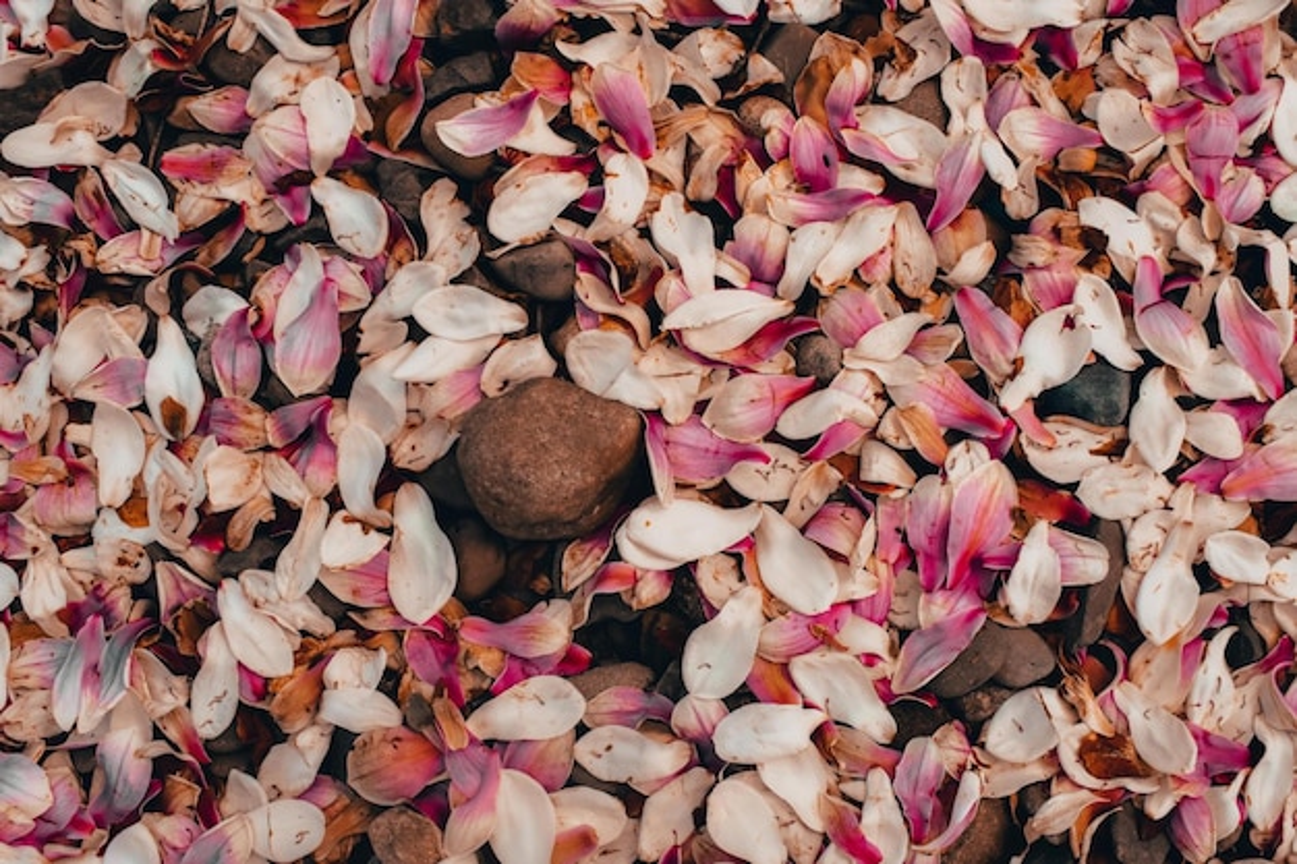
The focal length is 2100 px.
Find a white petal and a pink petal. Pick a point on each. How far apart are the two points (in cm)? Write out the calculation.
White petal: at (680, 531), depth ≈ 104.8 cm
Pink petal: at (624, 108), depth ≈ 108.8 cm
Gap across the image ≈ 21.9 cm
Depth gap = 108.8 − 104.8 = 4.0 cm
Distance = √(gap across the image² + depth gap²) = √(21.9² + 4.0²) = 22.3 cm
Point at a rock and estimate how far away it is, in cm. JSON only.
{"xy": [548, 458], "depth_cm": 101.7}
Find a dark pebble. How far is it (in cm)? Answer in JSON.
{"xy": [1090, 396], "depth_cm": 107.6}
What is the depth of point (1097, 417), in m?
1.076
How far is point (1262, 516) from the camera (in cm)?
109.4
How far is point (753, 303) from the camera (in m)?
1.067
